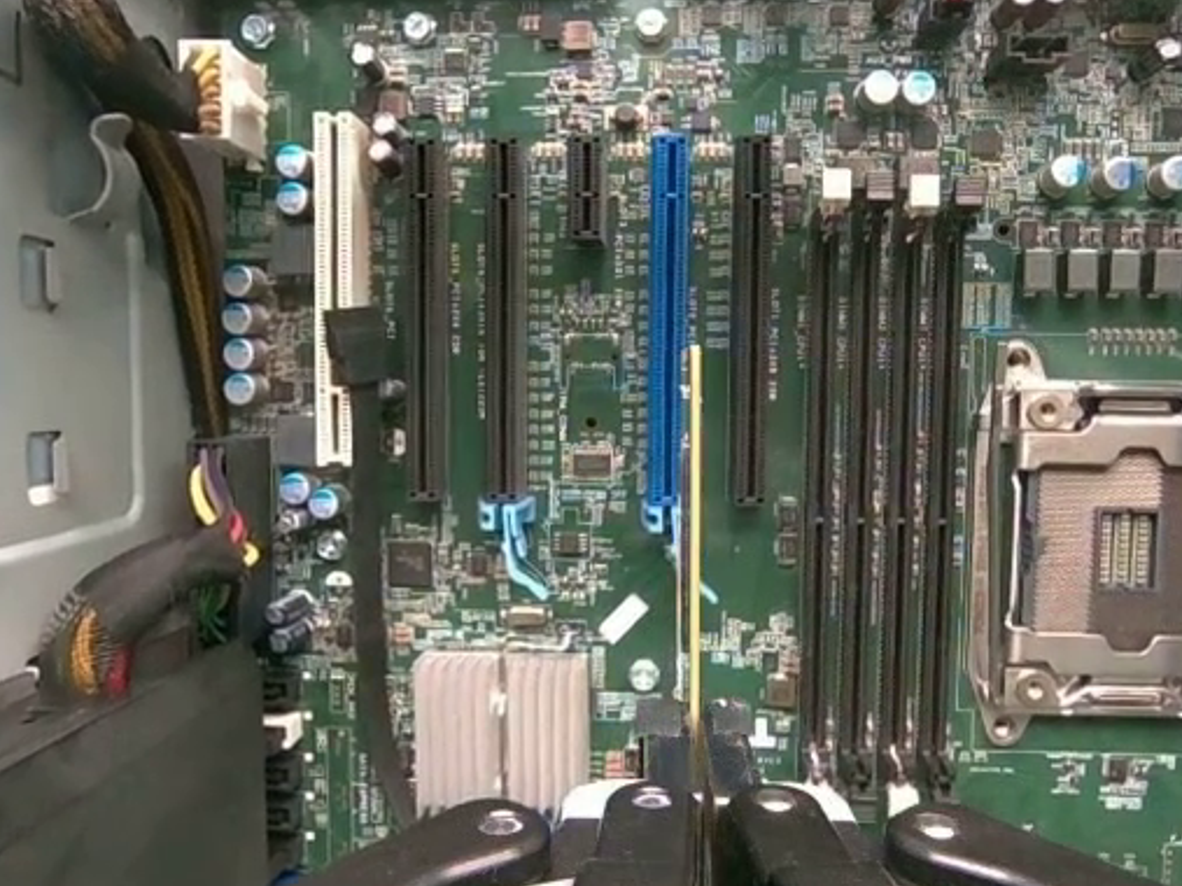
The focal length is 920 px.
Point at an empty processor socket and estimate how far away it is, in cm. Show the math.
Location: (1117, 549)
Endpoints: (1122, 714), (1129, 383)
Apparent span = sqrt((1129 - 1122)**2 + (714 - 383)**2) = 331 px
Physical span ~ 8.4 cm
Distance from the camera = focal length * physical span / apparent span = 920 * 8.4 / 331 = 23.3 cm
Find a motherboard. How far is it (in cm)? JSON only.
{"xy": [591, 371], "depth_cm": 23.7}
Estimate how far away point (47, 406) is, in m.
0.18
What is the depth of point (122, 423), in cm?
21.0
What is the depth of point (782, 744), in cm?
24.0
